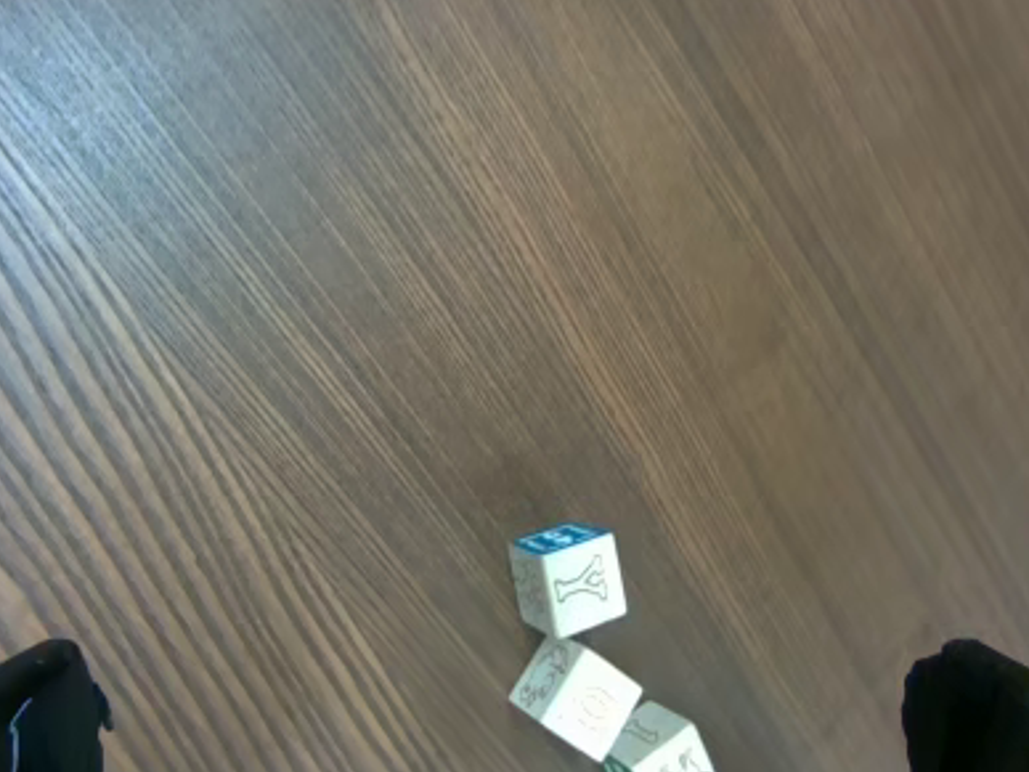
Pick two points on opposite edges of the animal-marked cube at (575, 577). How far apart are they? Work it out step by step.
Physical size ≈ 3.7 cm
Edge pixels: (518, 590), (619, 568)
Size in pixels = sqrt((619 - 518)^2 + (590 - 568)^2) = 103 px
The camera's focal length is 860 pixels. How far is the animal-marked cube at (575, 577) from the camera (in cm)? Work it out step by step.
Depth = focal length * physical size / size in pixels = 860 * 3.7 / 103 = 30.9 cm
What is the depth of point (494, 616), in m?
0.32
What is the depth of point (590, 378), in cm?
33.8
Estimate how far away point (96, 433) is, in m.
0.26
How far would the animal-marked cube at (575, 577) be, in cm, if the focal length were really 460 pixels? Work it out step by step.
Depth = focal length * physical size / size in pixels = 460 * 3.7 / 103 = 16.5 cm
